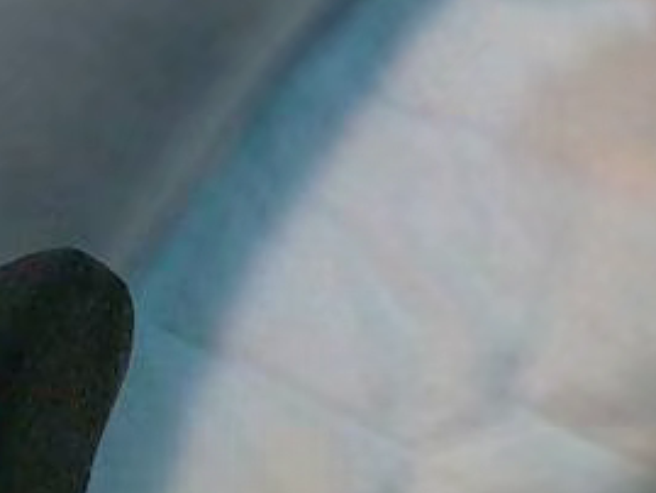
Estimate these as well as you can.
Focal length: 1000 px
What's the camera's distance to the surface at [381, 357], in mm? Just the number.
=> 288
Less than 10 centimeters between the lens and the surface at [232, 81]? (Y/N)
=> N
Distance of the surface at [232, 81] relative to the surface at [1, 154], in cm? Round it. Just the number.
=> 8
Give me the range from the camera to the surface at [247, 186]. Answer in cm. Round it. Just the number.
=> 31
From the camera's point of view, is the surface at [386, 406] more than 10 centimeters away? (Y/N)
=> Y
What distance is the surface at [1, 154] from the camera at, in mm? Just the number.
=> 185
